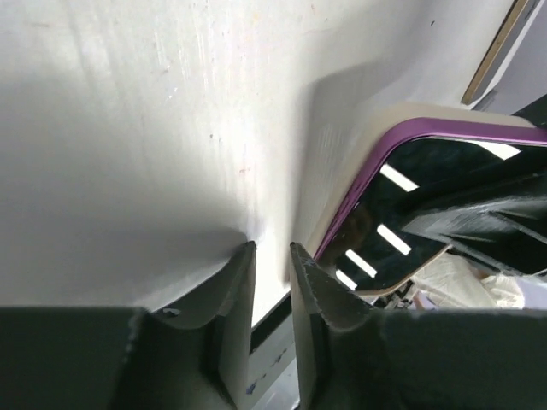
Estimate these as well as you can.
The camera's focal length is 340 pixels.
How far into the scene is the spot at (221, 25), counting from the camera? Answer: 7.5 centimeters.
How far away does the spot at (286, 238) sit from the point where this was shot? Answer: 17.5 centimeters.
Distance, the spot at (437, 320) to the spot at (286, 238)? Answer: 14.1 centimeters.
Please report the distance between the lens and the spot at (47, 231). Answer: 6.8 centimeters.
